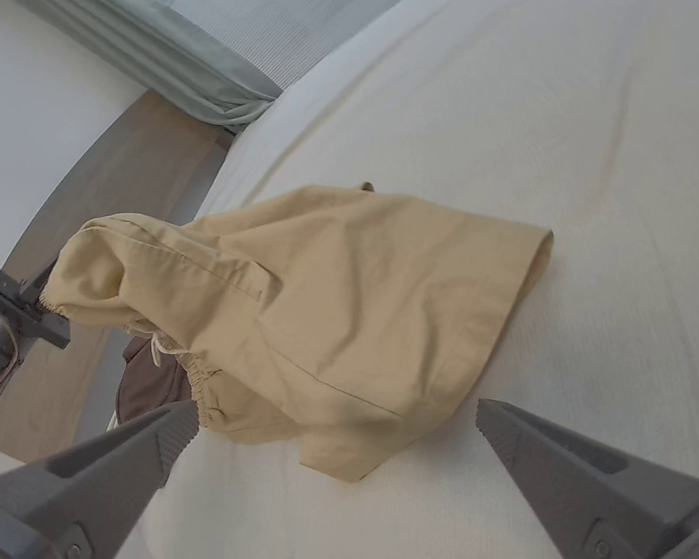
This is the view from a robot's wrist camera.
is the camera less than 40 cm away from the point at (358, 434)
(Y/N)
=> Y
what is distance of the point at (258, 461) to the camera
Use cm.
=> 26.0
Can you tell how far the point at (182, 18) is from the camera? Use cm.
=> 83.0
